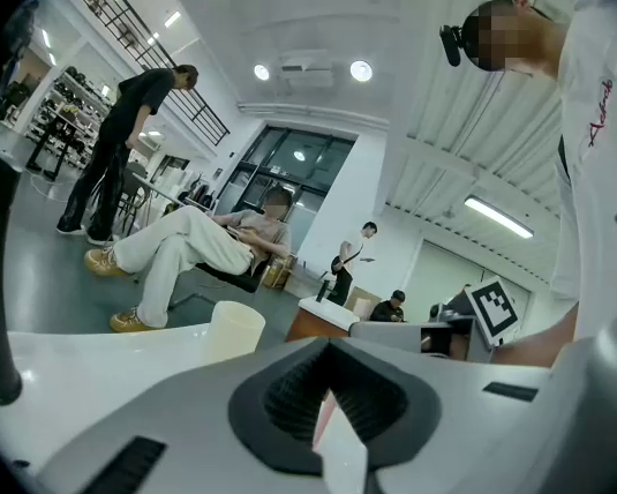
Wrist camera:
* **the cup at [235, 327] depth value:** 0.24 m
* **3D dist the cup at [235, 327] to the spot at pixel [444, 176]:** 2.83 m
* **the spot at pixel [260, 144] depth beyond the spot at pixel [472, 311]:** 5.29 m
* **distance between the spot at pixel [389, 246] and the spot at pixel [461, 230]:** 1.57 m
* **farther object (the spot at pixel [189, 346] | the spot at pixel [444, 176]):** The spot at pixel [444, 176]
